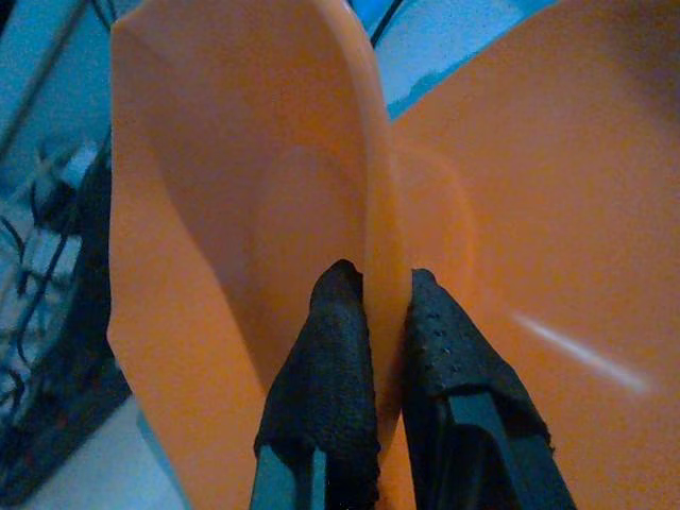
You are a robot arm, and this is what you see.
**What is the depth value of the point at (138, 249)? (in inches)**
~7.8 inches.

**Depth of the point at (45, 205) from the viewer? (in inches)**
~18.7 inches.

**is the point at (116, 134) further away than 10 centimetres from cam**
Yes.

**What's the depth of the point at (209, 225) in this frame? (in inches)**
~7.7 inches.

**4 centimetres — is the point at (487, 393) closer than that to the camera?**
No.

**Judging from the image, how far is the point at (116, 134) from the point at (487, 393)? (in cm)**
~19.6 centimetres.

